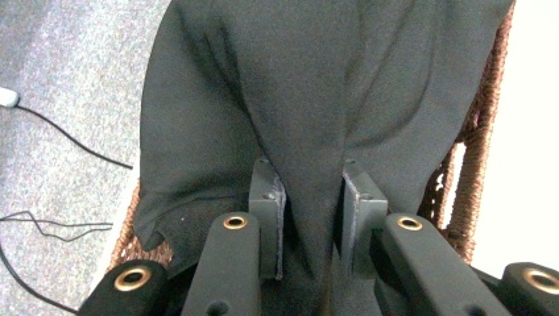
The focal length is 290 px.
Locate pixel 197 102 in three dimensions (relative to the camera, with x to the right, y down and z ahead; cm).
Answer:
(-2.8, -1.9, 9.8)

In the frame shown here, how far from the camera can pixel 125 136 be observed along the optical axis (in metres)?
1.121

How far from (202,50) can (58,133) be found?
1.402 meters

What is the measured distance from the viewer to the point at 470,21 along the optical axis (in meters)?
0.099

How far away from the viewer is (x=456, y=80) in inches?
4.39

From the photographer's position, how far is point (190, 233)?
96 mm

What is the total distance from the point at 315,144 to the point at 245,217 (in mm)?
27

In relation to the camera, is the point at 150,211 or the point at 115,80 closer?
the point at 150,211

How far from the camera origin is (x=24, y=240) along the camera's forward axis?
1.115 meters

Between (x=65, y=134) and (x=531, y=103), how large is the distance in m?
1.445

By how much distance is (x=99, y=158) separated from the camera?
112.3 centimetres

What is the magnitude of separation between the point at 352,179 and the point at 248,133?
0.124 ft

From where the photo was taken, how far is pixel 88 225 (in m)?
1.081

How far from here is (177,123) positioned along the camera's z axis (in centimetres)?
10.1

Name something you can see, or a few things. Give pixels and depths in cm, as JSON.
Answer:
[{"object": "cloth", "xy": [315, 79], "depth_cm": 7.4}]

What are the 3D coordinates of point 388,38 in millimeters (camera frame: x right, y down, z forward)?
(33, -36, 85)

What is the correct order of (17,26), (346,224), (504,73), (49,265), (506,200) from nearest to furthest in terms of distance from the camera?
(346,224), (504,73), (506,200), (49,265), (17,26)

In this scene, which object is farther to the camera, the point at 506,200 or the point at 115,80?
the point at 115,80
